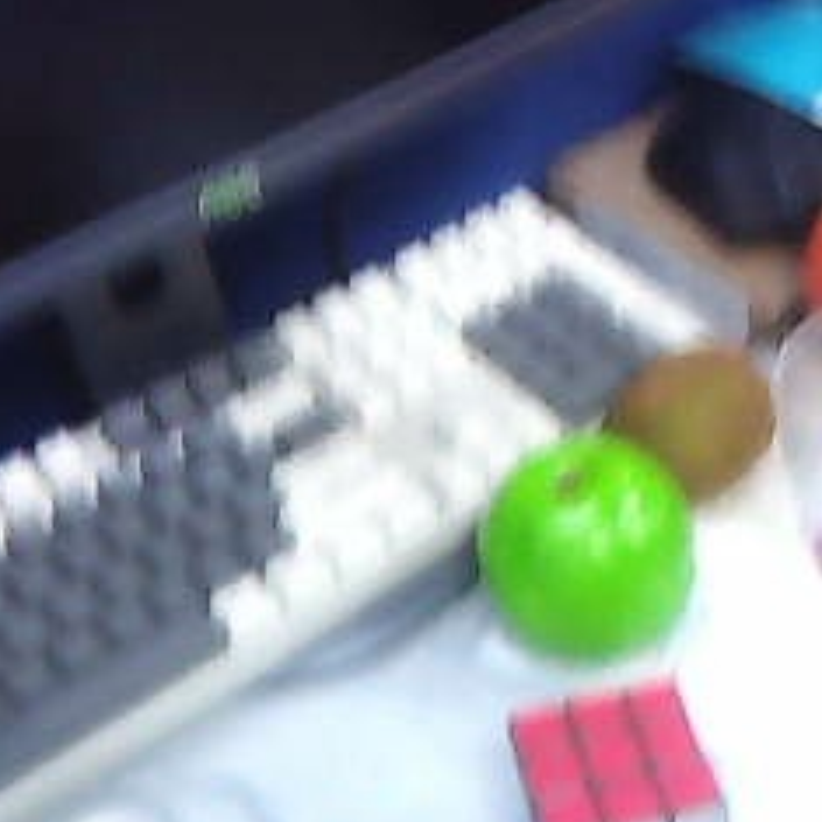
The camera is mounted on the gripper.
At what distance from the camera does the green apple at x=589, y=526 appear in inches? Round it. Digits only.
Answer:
22
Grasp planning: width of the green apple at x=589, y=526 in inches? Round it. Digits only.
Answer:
3
